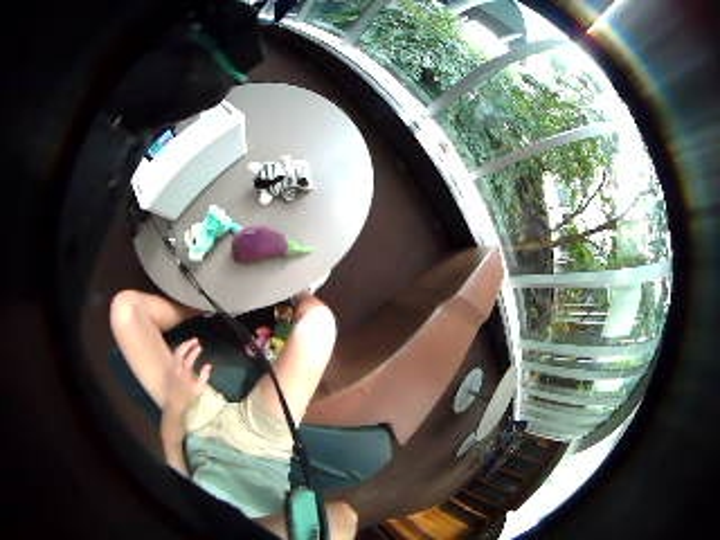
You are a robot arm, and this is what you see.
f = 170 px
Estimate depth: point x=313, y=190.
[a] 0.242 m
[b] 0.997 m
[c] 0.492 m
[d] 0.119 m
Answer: c
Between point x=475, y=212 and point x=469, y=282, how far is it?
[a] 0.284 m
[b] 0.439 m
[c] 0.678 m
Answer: c
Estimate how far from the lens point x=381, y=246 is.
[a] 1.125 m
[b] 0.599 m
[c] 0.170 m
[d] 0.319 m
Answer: a
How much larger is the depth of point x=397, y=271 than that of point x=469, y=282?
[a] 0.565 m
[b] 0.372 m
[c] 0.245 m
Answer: b
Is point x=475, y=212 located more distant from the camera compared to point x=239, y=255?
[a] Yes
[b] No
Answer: a
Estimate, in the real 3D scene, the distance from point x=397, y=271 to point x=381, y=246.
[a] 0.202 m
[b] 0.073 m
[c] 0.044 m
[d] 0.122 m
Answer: a
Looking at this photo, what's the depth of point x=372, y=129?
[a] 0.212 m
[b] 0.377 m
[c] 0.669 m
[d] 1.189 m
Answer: d
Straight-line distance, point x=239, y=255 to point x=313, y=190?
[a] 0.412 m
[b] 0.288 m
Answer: b
